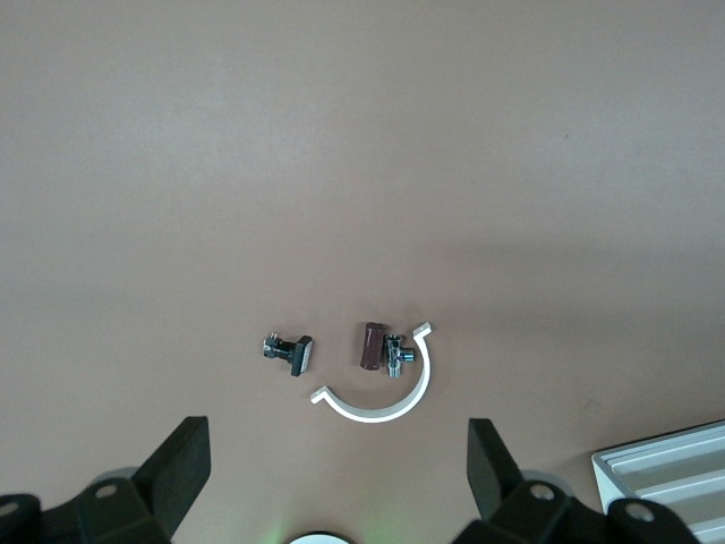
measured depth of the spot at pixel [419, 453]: 0.663 m
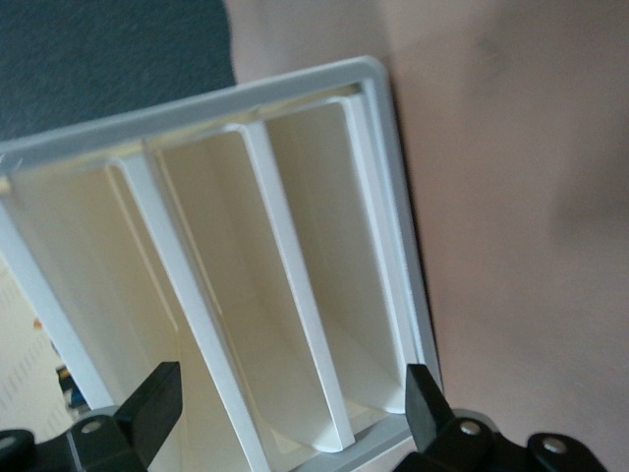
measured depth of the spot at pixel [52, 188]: 0.239 m
